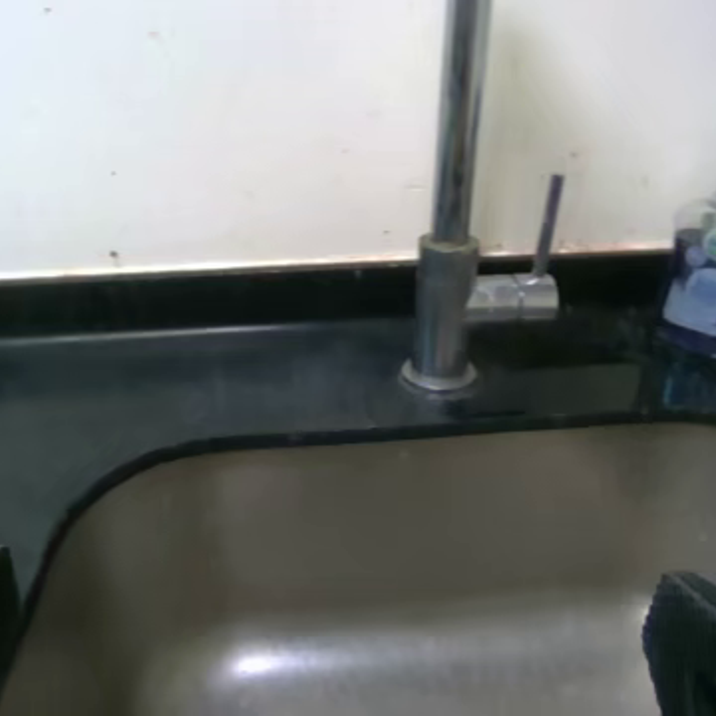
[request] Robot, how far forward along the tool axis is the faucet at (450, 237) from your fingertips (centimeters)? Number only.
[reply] 31.9
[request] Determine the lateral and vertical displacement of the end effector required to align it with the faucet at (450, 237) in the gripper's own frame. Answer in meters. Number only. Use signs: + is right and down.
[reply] [0.066, 0.044]
